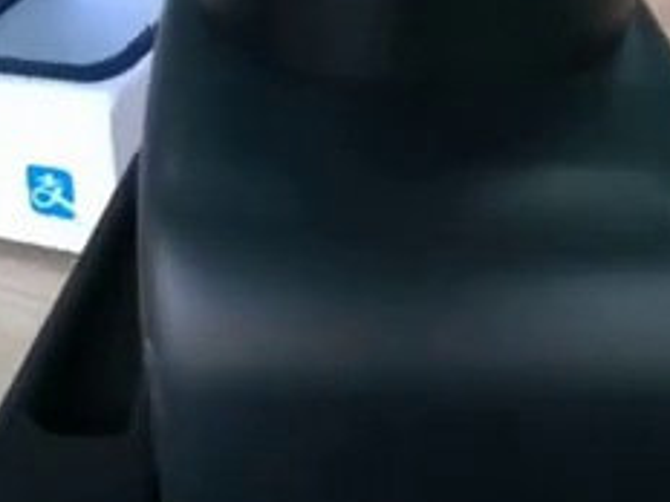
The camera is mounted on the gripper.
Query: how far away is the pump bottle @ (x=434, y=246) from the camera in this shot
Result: 57 mm
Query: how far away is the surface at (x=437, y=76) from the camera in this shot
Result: 62 mm
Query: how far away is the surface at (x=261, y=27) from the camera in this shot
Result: 64 mm
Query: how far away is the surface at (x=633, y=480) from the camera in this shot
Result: 65 mm
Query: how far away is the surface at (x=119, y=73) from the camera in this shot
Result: 296 mm
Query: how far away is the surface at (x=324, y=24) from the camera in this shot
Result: 61 mm
